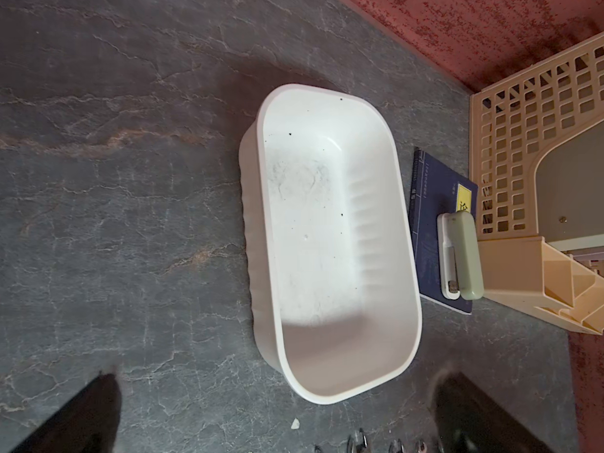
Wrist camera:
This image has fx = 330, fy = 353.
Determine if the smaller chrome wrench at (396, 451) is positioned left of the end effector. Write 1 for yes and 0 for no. 0
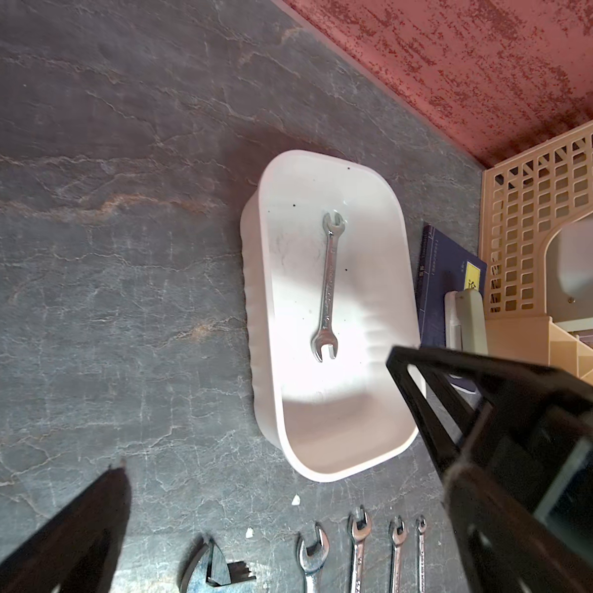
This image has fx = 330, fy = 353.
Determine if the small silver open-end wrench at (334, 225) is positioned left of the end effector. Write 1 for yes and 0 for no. 0
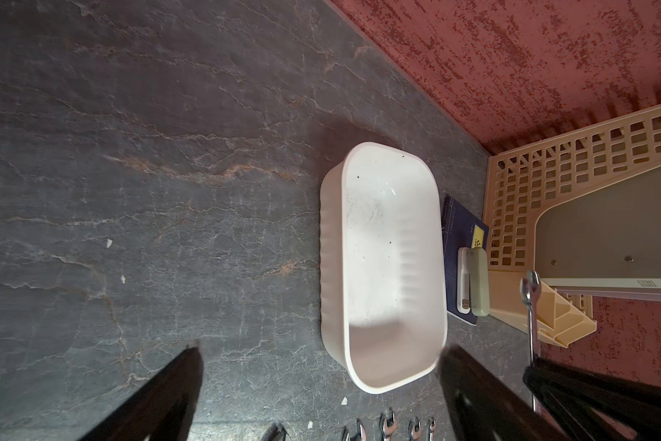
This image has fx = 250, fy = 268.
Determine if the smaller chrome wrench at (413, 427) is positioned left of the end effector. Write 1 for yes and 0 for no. 0
